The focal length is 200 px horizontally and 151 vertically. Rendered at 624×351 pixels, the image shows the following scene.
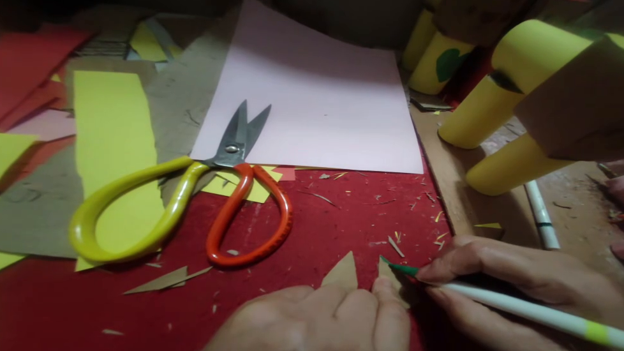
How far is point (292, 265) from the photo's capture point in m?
0.14

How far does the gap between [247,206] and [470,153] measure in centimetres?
23.9

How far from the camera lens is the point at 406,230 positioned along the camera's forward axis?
0.15m

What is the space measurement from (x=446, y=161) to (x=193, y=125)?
24.3 centimetres

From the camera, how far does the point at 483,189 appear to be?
0.530ft

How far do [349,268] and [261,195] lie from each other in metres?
0.10

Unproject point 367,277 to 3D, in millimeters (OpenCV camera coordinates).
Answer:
(37, 95, 127)

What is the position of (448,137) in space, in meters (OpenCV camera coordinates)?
(0.155, -0.059, 0.210)

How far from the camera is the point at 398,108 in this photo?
0.25m

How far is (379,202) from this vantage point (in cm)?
16.8

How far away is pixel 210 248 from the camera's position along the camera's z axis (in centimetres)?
13.9

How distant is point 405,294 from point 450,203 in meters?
0.11

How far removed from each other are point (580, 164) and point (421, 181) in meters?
0.23

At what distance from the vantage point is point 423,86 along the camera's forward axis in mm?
277

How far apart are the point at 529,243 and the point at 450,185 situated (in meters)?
0.09

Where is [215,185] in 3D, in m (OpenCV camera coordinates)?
(-0.073, 0.011, 0.182)

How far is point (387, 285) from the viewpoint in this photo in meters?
0.11

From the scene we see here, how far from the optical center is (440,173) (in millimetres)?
182
